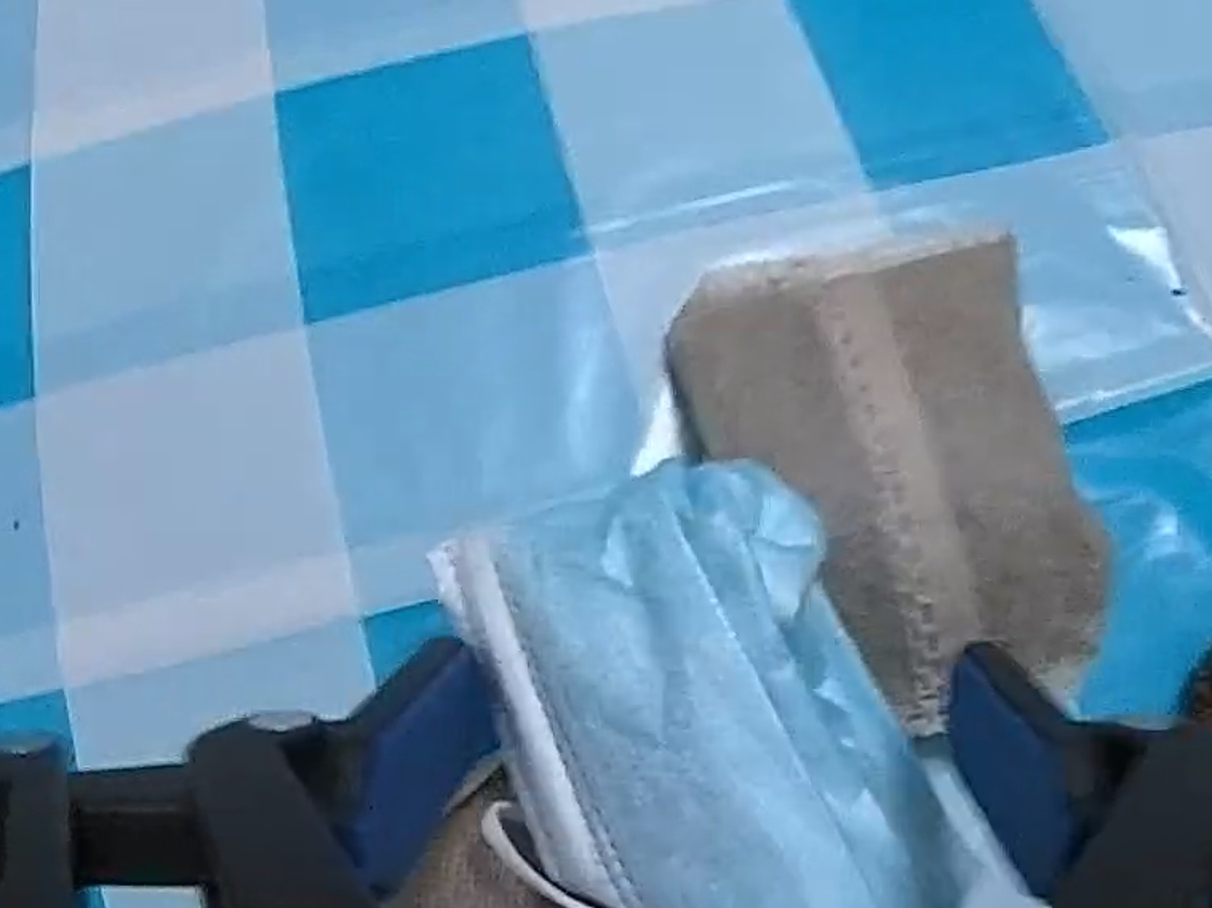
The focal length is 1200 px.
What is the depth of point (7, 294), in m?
0.21
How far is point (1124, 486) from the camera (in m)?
0.21
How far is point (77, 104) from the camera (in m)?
0.23
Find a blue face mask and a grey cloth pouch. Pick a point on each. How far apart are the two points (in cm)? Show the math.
Blue face mask: pixel (710, 761), depth ~ 13.9 cm
Grey cloth pouch: pixel (878, 379), depth ~ 18.9 cm
Gap across the image ~ 5.3 cm
Depth gap = 18.9 - 13.9 = 5.0 cm
Distance = sqrt(gap across the image**2 + depth gap**2) = sqrt(5.3**2 + 5.0**2) = 7.3 cm
